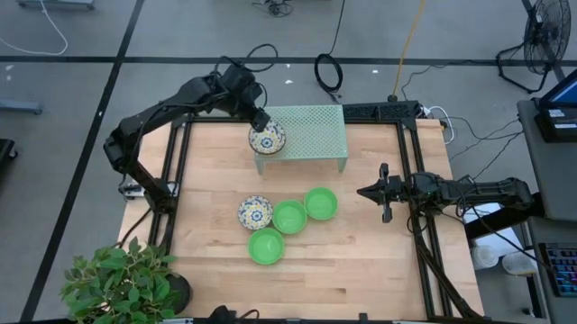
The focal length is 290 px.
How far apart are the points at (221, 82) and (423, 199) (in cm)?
65.9
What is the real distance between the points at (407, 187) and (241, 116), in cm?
53.4
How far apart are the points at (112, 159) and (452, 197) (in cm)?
91.0
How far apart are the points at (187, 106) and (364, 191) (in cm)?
56.1
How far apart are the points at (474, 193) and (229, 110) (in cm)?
74.0
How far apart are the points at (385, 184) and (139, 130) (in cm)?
68.8
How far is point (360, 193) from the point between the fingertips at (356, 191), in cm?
1.3
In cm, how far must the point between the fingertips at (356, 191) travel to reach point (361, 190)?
1.7
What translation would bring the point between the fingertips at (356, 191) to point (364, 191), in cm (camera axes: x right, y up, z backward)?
2.2, 0.1, 1.3
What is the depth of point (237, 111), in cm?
79.8
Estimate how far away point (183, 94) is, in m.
0.686
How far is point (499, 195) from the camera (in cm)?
83.4
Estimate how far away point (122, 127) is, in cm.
65.7
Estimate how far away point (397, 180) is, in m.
0.813
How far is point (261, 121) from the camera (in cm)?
79.5
